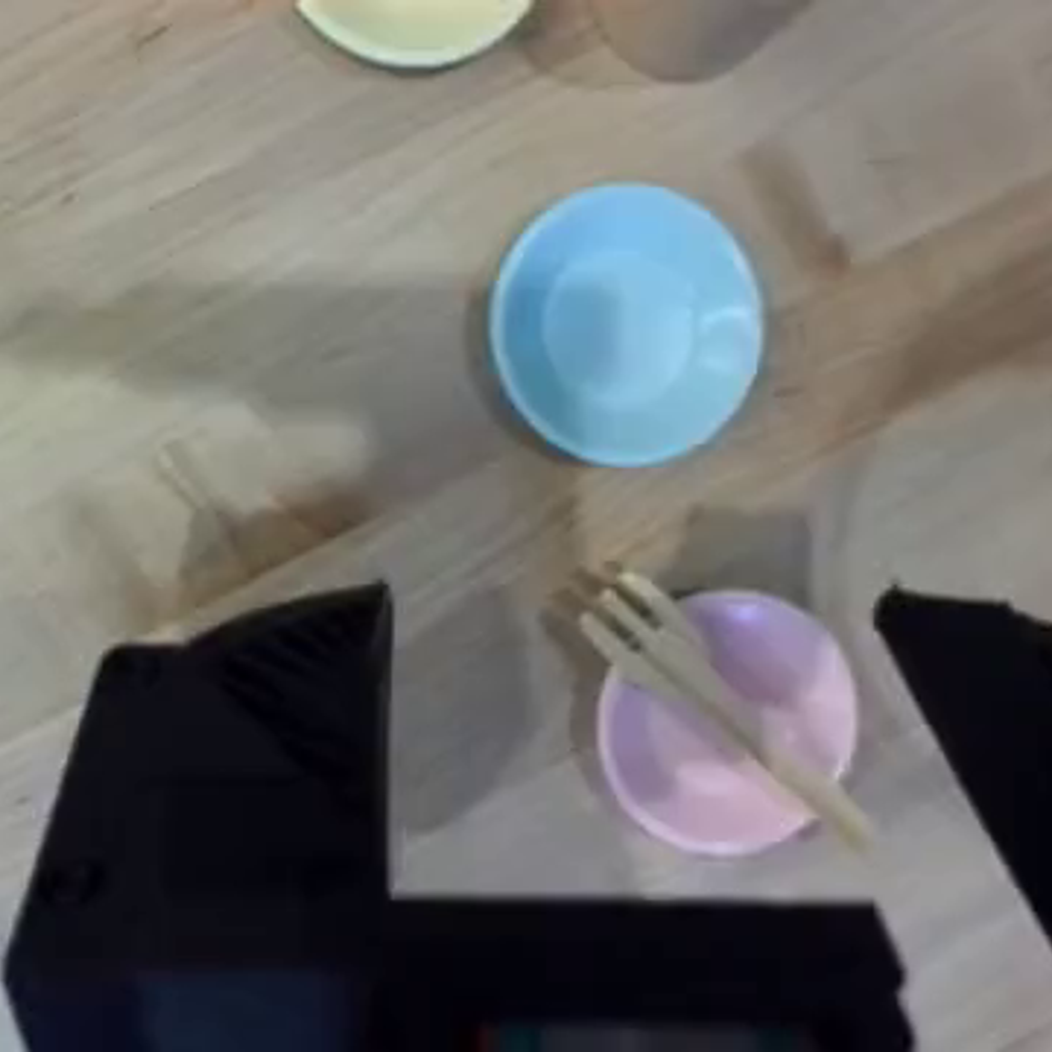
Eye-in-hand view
[request] need width of the light blue plate located at x=623, y=302
Measure in cm.
[reply] 8.0 centimeters
[request] Need depth of the pink plate located at x=694, y=799 from the camera. Measure in cm.
[reply] 32.1 centimeters
